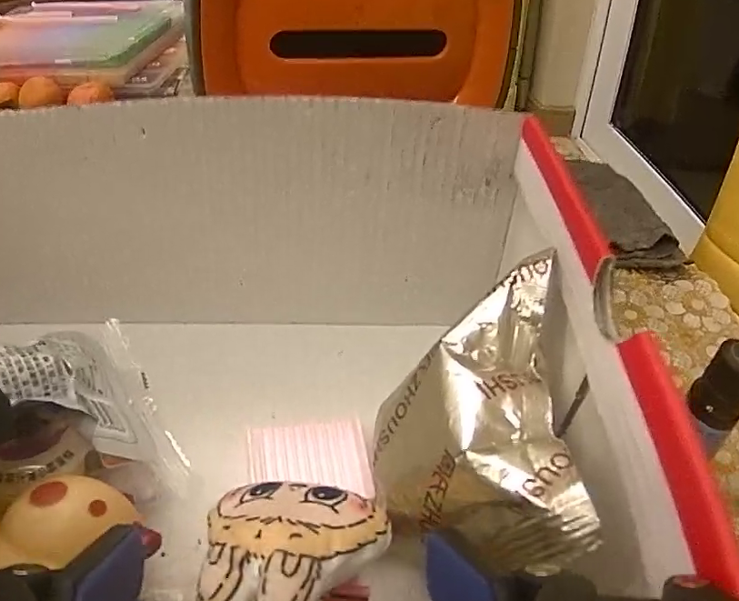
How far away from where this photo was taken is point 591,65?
4.624ft

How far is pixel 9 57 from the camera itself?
44.6cm

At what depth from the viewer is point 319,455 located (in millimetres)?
246

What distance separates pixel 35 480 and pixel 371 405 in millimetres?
136

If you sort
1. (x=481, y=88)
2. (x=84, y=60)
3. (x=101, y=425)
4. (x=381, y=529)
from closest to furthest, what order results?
(x=381, y=529) < (x=101, y=425) < (x=481, y=88) < (x=84, y=60)

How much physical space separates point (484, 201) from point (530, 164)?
0.107 ft

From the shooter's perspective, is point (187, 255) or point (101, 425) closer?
point (101, 425)

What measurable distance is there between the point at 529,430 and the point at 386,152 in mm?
120

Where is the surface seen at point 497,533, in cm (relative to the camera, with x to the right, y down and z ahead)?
(3.3, 5.6, 15.8)

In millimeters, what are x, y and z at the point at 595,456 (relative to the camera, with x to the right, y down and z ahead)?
(60, 39, 167)

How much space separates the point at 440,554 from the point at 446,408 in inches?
2.73

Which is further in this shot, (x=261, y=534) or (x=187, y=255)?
(x=187, y=255)

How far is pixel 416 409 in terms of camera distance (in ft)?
0.636

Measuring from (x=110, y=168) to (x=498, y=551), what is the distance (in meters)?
0.190

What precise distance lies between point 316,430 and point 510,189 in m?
0.117

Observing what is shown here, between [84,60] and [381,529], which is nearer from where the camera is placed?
[381,529]

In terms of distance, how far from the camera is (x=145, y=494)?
0.696 feet

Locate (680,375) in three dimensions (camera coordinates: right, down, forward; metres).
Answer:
(0.148, 0.032, 0.297)

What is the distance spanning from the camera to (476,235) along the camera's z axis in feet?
0.884

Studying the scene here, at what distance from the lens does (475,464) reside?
164mm

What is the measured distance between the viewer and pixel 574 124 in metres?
1.512

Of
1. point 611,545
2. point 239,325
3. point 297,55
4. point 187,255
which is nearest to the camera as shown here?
point 611,545

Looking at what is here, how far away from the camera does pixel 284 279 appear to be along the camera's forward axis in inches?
10.98
